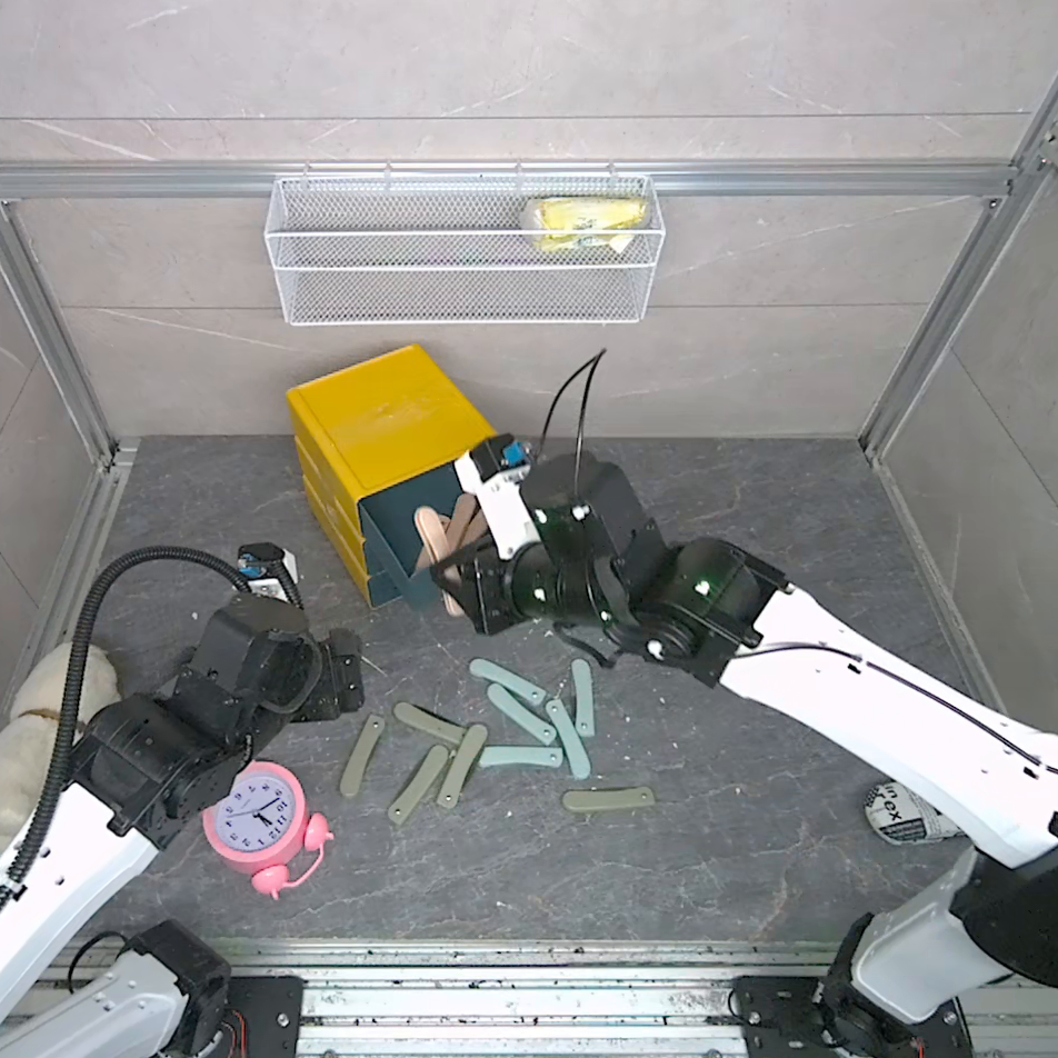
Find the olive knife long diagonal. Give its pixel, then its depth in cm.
(475, 740), 91.9 cm
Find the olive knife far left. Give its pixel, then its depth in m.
(349, 780), 0.893 m
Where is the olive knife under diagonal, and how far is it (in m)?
(402, 807), 0.878 m
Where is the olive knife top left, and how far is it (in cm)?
(436, 724), 93.9 cm
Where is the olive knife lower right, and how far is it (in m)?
(579, 799), 0.882 m
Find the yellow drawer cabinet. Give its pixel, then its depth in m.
(361, 427), 0.947 m
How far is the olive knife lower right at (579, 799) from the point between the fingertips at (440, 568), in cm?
34.7
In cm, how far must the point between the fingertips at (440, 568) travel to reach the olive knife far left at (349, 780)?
32.2
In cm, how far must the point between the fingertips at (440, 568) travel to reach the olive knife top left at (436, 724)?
29.9
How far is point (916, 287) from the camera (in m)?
1.062
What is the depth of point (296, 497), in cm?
115.7
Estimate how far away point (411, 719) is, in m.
0.948
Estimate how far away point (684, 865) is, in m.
0.844
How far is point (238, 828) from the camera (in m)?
0.844
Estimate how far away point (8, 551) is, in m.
1.020
